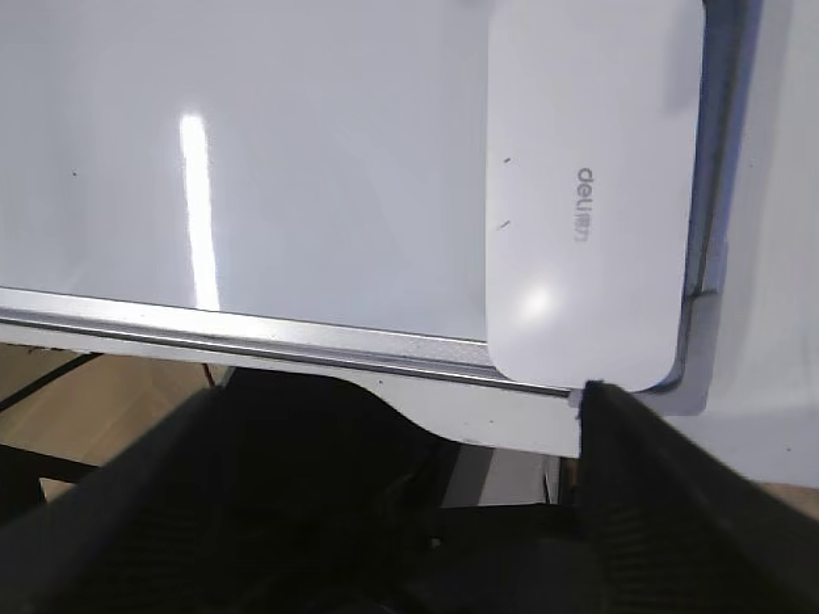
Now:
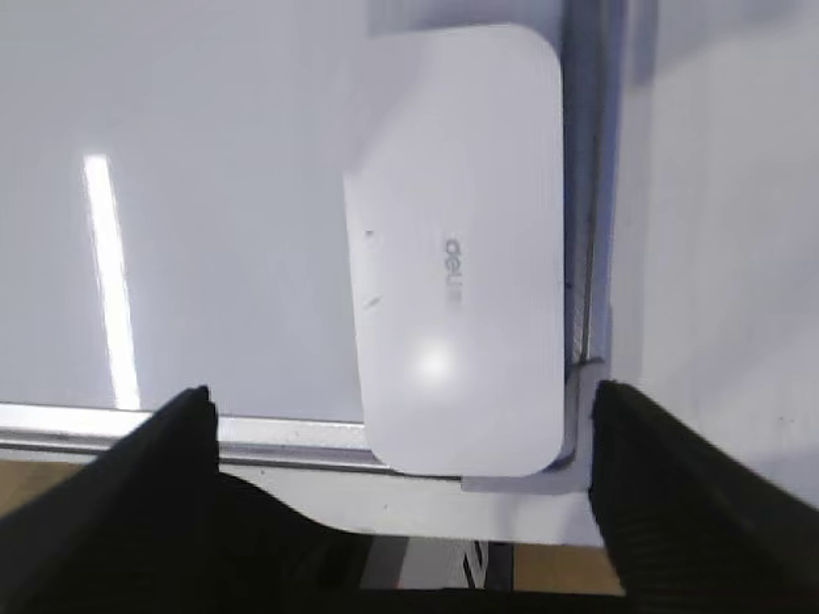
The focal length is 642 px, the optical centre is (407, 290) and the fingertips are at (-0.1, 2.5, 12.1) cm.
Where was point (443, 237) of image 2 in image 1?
[577, 166]
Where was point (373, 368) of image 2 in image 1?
[499, 284]
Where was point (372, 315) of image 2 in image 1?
[501, 236]
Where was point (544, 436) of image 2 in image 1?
[654, 359]
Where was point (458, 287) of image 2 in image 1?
[587, 213]
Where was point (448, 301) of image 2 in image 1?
[575, 227]
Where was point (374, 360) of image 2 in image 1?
[501, 277]
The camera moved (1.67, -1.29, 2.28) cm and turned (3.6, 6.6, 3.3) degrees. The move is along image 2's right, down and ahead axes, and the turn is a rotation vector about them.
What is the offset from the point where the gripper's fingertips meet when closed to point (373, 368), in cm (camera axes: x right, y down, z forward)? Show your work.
In image 1: (499, 284)
Lens distortion: small
With the camera's turn undone = (499, 284) rotated by (-3.6, -6.6, -3.3) degrees = (425, 321)
Shift in x = 425 - 373 = 52 px
Pixels from centre = 425 - 407 = 18 px
Depth = (focal length × move right - pixels from centre × move ahead) / shift = (642 × 1.67 - 18 × 2.28) / 52 = (1072.14 - 41.04) / 52 = 1031.1 / 52 = 19.8 cm
Right of the camera = (x - centre x) × depth / focal length = (373 - 407) × 19.8 / 642 = -1.0 cm
Down from the camera = (y - centre y) × depth / focal length = (368 - 290) × 19.8 / 642 = 2.4 cm
From the fingertips = (right, down, depth) - fingertips = (-1.0, 2.4, 19.8) - (-0.1, 2.5, 12.1) = (-0.9, -0.1, 7.7) cm
Between the fingers? no
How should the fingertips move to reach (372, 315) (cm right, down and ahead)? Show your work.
In image 1: (501, 236)
Lens distortion: small
With the camera's turn undone = (501, 236) rotated by (-3.6, -6.6, -3.3) degrees = (424, 274)
Shift in x = 424 - 372 = 52 px
Pixels from centre = 424 - 407 = 17 px
Depth = (focal length × move right - pixels from centre × move ahead) / shift = (642 × 1.67 - 17 × 2.28) / 52 = (1072.14 - 38.76) / 52 = 1033.38 / 52 = 19.9 cm
Right of the camera = (x - centre x) × depth / focal length = (372 - 407) × 19.9 / 642 = -1.1 cm
Down from the camera = (y - centre y) × depth / focal length = (315 - 290) × 19.9 / 642 = 0.8 cm
From the fingertips = (right, down, depth) - fingertips = (-1.1, 0.8, 19.9) - (-0.1, 2.5, 12.1) = (-1.0, -1.7, 7.8) cm
Between the fingers? no
